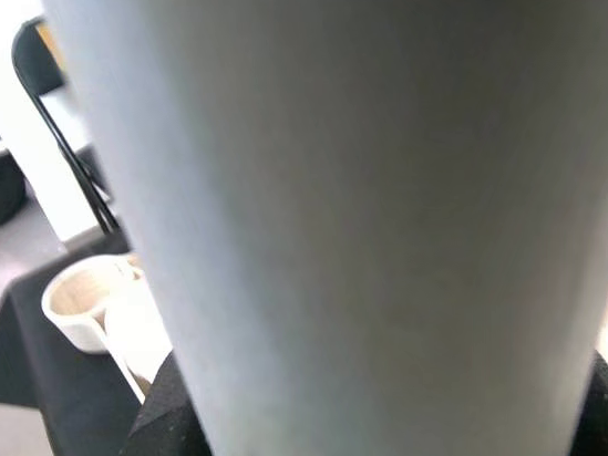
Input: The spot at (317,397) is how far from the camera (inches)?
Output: 2.5 inches
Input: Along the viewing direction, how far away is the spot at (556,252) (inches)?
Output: 2.2 inches
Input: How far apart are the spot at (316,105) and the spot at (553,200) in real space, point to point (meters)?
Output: 0.031 meters
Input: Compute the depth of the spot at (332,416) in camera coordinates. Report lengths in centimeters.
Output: 6.4 centimeters
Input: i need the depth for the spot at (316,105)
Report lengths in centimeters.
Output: 5.3 centimeters
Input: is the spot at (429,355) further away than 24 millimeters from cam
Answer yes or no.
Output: yes
